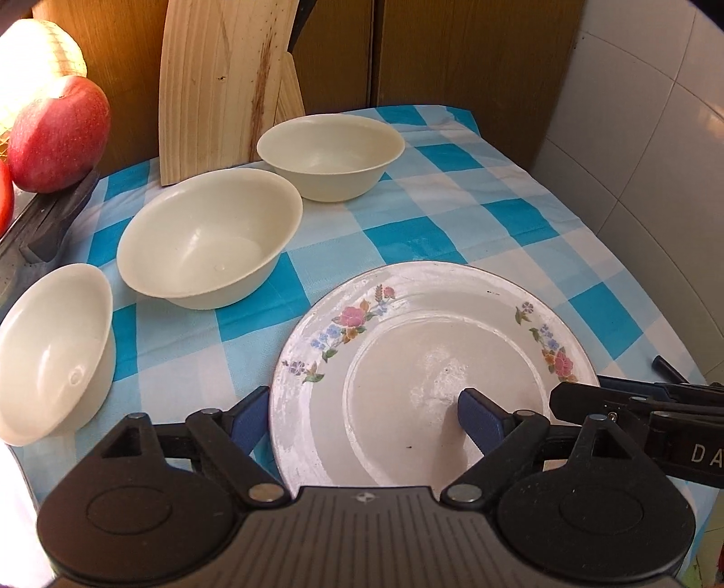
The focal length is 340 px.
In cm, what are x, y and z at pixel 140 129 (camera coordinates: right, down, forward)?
(-24.7, -20.4, 26.9)

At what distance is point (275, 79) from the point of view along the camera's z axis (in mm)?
238

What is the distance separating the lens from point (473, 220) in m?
0.256

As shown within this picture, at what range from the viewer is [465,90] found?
393 mm

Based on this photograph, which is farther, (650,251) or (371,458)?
(650,251)

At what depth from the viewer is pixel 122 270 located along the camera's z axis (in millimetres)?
149

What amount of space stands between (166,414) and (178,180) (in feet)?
0.754

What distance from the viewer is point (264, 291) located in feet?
0.660

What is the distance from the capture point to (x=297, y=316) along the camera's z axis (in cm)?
19.2

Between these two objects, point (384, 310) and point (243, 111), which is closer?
point (384, 310)

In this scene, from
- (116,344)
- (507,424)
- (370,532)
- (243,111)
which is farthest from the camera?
(243,111)

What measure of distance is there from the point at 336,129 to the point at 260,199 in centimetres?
12.1

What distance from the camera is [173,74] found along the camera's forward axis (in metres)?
0.192

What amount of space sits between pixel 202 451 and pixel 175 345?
122mm

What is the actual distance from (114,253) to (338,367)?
21.2cm

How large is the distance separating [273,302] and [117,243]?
0.539 feet

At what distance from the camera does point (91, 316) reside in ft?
0.499

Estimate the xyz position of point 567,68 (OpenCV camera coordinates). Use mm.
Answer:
(360, -436, 397)

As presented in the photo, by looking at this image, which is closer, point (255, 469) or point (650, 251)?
point (255, 469)

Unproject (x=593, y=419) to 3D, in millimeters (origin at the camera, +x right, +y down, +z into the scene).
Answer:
(69, 32, 81)

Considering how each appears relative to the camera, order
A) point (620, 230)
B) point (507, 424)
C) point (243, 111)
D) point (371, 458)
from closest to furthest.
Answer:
point (507, 424), point (371, 458), point (243, 111), point (620, 230)

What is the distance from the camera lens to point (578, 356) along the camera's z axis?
0.535 feet

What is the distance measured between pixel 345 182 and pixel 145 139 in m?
0.260
